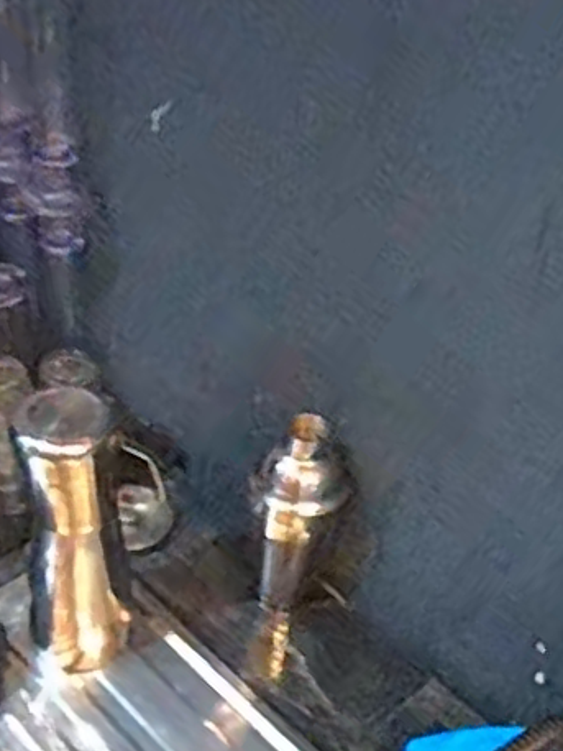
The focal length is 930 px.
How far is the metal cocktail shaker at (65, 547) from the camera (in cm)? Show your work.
Endpoints: (60, 386), (87, 673)
Physical size ≈ 22.9 cm
Size in the image = √((87 - 60)² + (673 - 386)²) = 288 px
Distance from the camera = focal length · physical size / size in the image = 930 · 22.9 / 288 = 73.9 cm
